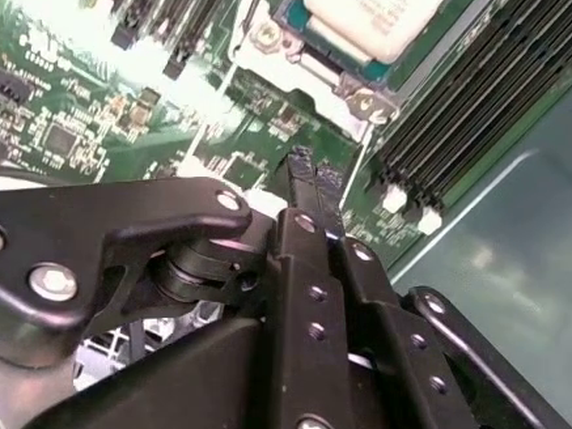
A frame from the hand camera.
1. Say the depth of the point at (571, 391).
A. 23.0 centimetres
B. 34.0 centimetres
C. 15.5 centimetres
C. 15.5 centimetres
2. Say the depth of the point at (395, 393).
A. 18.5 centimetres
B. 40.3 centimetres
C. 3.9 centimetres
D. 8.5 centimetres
D. 8.5 centimetres
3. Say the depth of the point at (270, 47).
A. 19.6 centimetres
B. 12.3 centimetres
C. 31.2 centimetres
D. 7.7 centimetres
A. 19.6 centimetres
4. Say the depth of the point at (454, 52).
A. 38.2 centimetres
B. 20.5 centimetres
B. 20.5 centimetres
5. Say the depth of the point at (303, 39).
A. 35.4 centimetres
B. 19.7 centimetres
B. 19.7 centimetres
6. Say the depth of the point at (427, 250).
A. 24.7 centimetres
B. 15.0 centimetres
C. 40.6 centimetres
A. 24.7 centimetres
